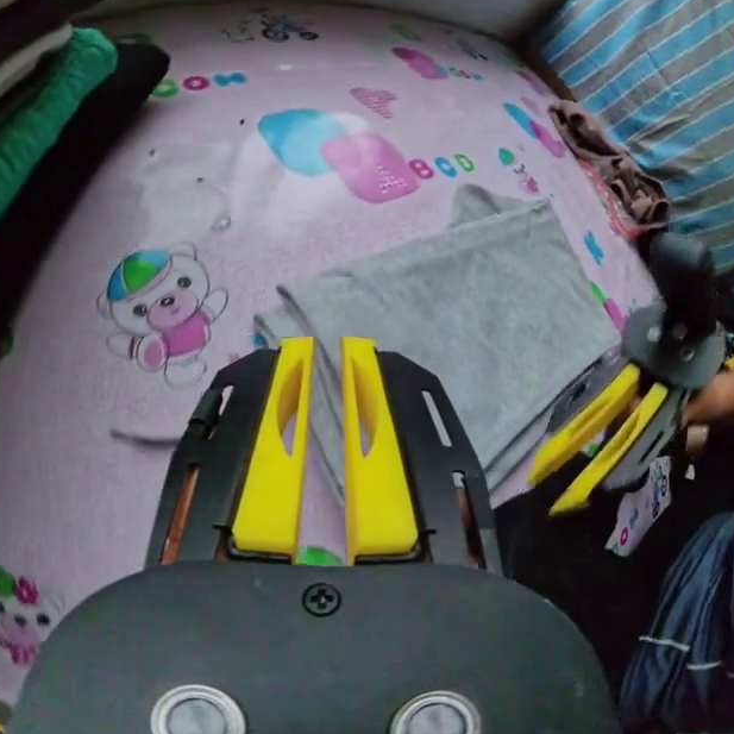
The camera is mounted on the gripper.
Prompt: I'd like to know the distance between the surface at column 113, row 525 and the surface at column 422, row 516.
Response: 311 millimetres

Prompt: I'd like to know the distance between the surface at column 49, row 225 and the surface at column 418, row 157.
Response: 542 millimetres

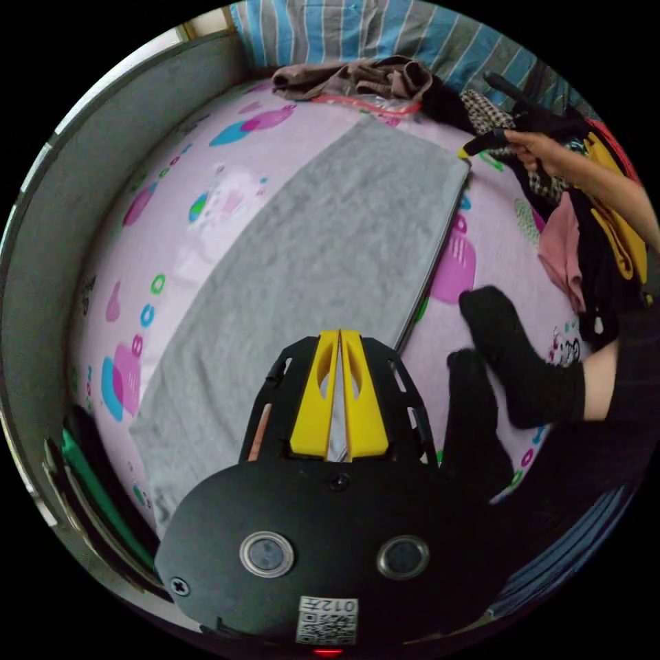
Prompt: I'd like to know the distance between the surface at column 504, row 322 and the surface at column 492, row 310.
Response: 21 millimetres

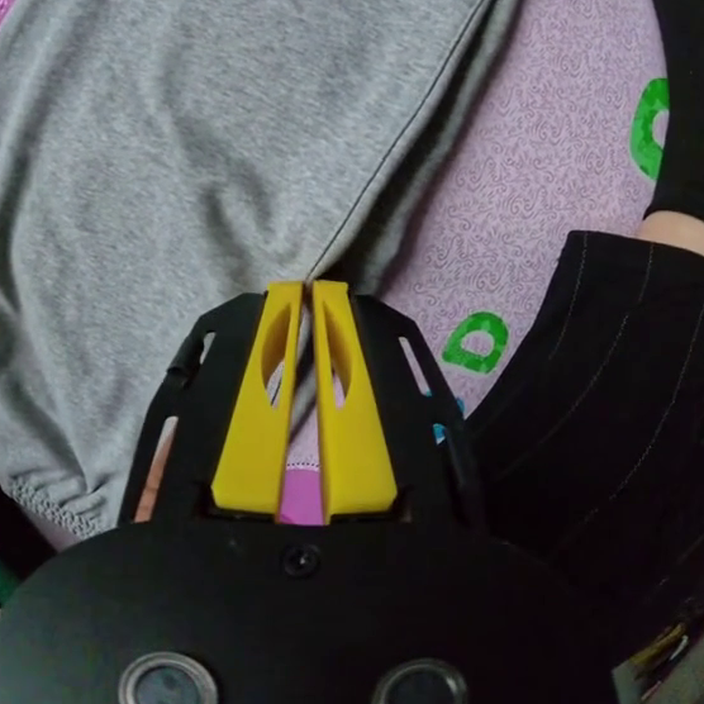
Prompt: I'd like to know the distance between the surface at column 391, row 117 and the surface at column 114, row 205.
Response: 188 millimetres

